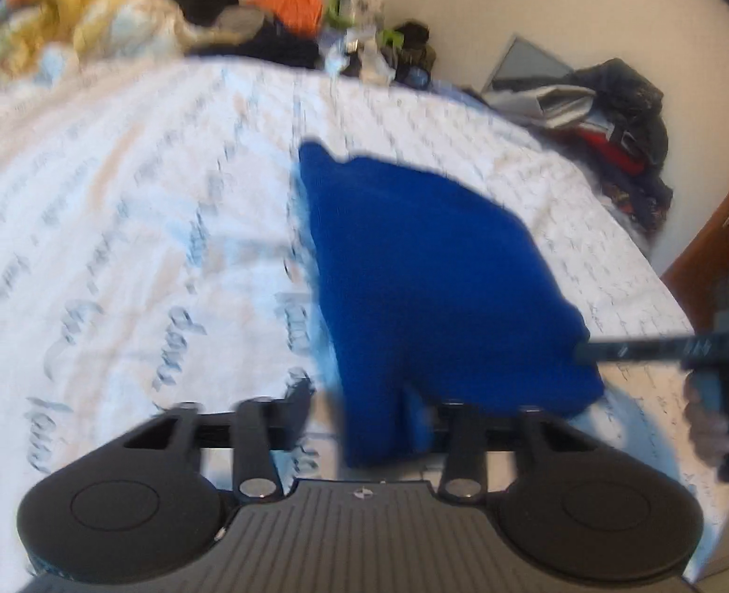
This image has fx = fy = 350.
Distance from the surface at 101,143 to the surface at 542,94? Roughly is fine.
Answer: roughly 69 inches
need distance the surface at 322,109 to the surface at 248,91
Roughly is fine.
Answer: roughly 4 inches
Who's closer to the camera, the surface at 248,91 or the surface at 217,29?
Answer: the surface at 248,91
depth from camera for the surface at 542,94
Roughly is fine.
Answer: roughly 52 inches
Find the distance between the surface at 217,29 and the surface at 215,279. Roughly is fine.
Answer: roughly 34 inches
